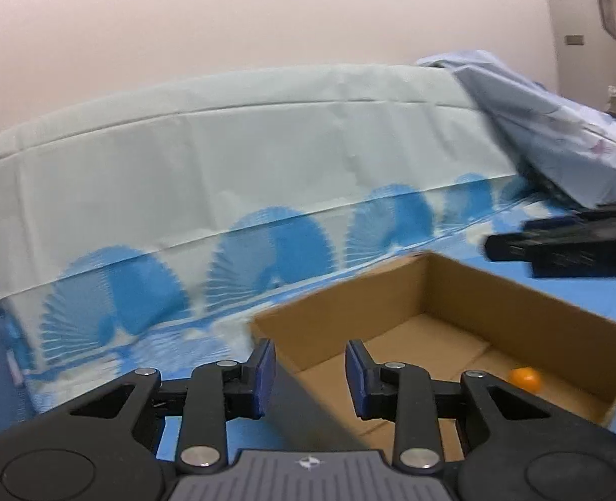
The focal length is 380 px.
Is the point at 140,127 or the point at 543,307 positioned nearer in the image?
the point at 543,307

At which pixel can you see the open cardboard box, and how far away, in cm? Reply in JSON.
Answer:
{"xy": [589, 323], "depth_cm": 31.8}

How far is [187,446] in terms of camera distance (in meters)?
0.062

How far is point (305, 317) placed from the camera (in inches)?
17.59

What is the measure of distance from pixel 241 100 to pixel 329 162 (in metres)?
0.216

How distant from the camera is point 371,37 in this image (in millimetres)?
922

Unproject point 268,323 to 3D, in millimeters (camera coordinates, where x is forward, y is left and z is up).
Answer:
(419, 45, -82)

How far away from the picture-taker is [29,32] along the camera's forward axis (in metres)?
0.504

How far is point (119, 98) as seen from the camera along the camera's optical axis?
0.544m

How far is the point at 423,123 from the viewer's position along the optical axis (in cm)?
86.4

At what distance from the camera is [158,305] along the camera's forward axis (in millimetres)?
587

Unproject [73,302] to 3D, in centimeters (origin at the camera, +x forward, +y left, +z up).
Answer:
(50.9, 37.6, -8.1)

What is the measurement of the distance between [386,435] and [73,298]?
49.7cm

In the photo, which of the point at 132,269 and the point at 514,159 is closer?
the point at 132,269

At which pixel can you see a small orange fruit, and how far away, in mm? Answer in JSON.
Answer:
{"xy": [525, 376], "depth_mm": 334}

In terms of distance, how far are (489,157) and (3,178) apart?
117.4 centimetres

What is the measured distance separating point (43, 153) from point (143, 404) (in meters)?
0.593

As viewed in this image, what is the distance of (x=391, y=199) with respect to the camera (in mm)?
816
